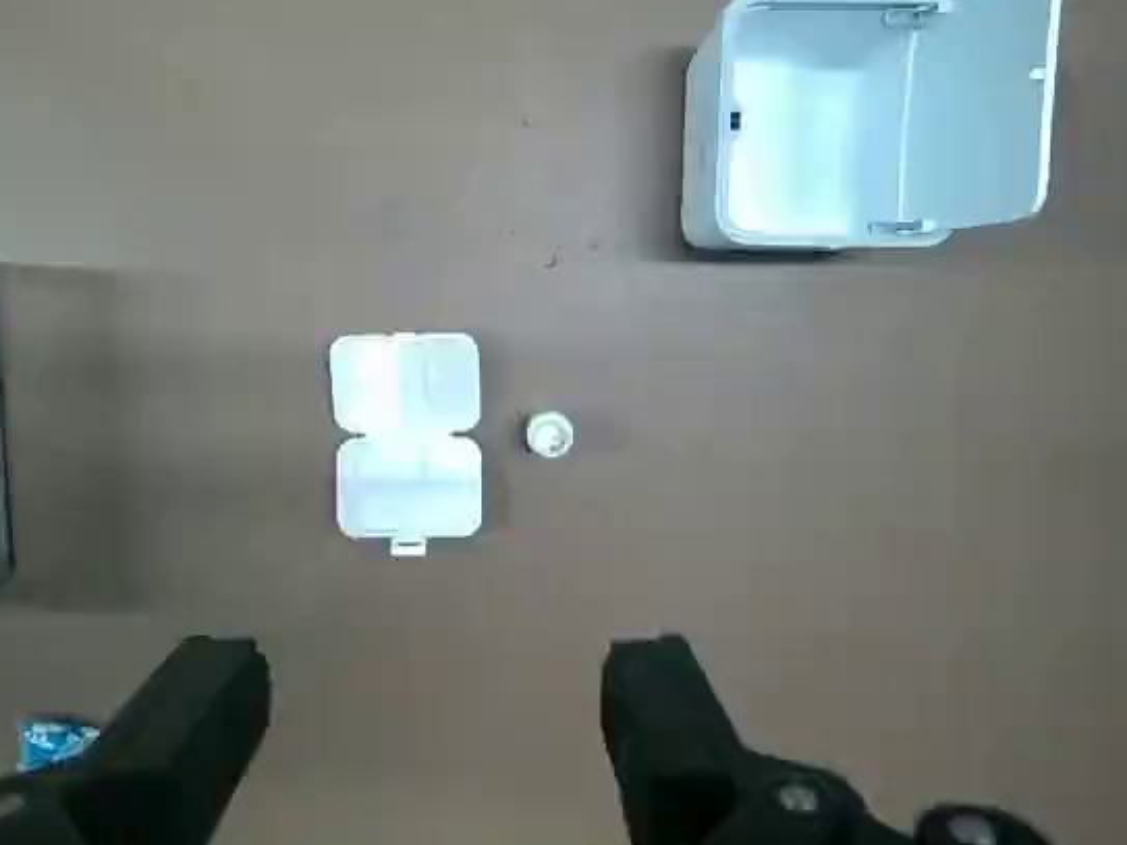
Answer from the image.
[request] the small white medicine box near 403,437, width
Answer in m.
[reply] 0.099 m
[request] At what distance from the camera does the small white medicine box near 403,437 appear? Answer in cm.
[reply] 61.0 cm
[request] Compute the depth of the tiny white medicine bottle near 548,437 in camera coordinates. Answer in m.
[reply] 0.575 m
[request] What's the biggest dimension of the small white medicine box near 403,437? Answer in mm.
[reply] 164 mm
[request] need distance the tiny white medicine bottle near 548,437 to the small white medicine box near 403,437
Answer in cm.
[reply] 11.3 cm
